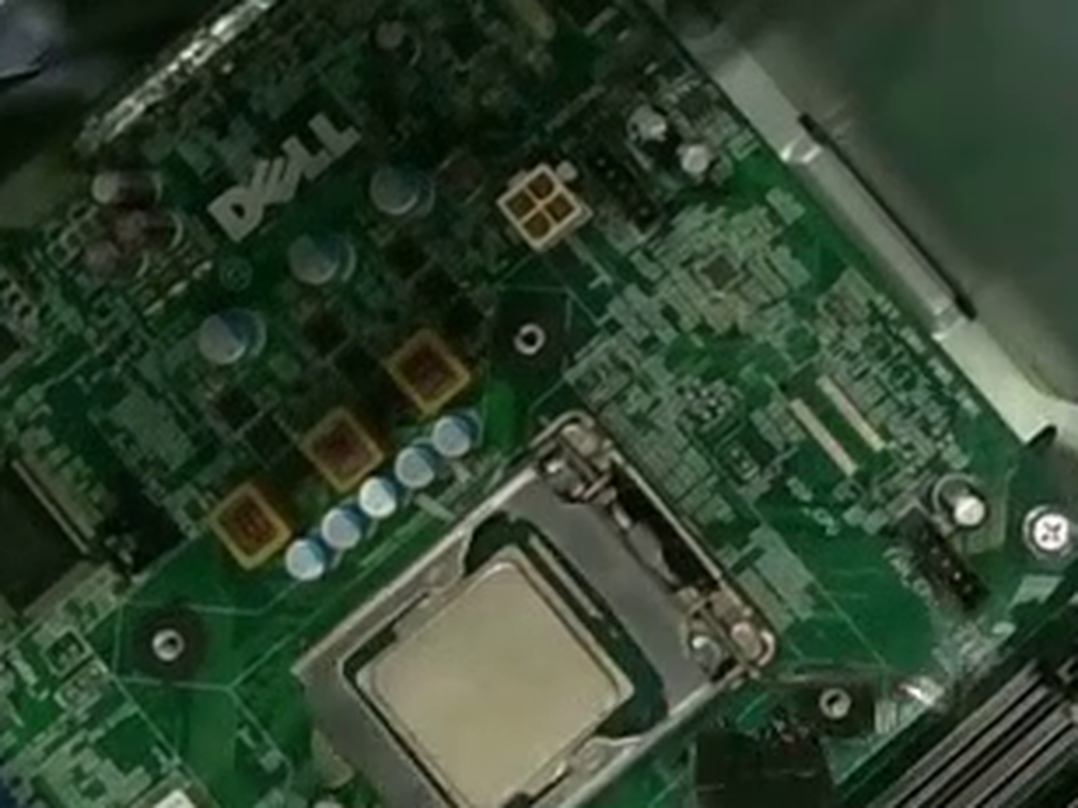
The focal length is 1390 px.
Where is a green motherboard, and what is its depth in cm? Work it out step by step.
Location: (407, 431)
Edge pixels: (14, 802), (799, 188)
Size in the image = sqrt((799 - 14)^2 + (802 - 188)^2) = 997 px
Physical size: about 16.0 cm
Distance from the camera = focal length * physical size / size in the image = 1390 * 16.0 / 997 = 22.3 cm
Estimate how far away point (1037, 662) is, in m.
0.216
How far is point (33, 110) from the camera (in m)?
0.174
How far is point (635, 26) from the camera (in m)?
0.228
